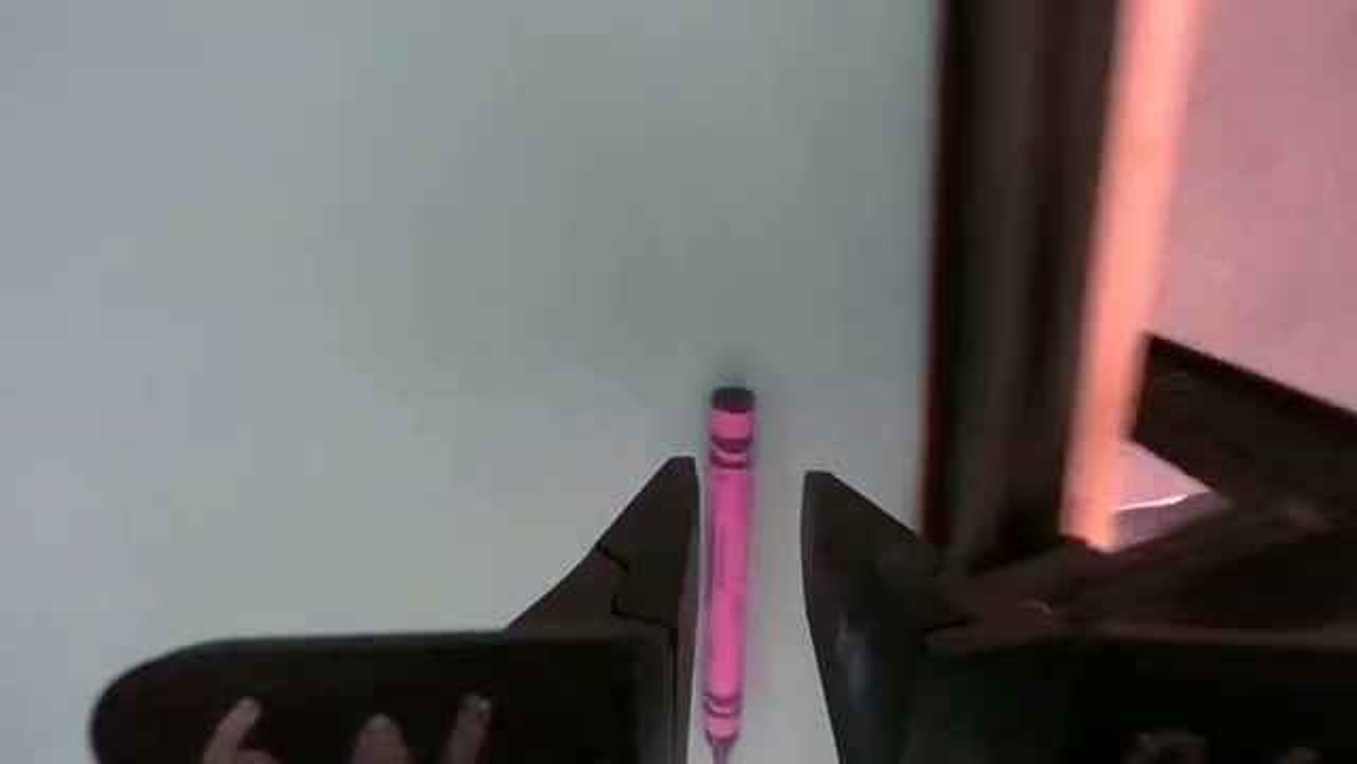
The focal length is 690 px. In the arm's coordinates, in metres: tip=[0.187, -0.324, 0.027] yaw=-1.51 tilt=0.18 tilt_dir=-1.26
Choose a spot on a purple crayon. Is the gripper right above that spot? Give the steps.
Purple crayon: pixel (732, 400)
Going straight down, the gripper lands at: (718, 437)
Error right in the image ~ 0.003 m
Error up in the image ~ 0.007 m
Image right, in the arm's axes = (cos(yaw), sin(yaw)) = (cos(-1.51), sin(-1.51)) = (0.061, -0.998)
Image up, in the arm's axes = (-sin(yaw), cos(yaw)) = (0.998, 0.061)
Move = error right * image right + error up * image up = 0.003 * (0.061, -0.998) + 0.007 * (0.998, 0.061) = (0.007, -0.003) m
New position = tip + move = (0.187, -0.324) + (0.007, -0.003) = (0.194, -0.327) m
Length of the move = sqrt(0.007**2 + (-0.003)**2) = 0.008 m
Lined up (within 0.02 m)? 0.008 < 0.02, so yes
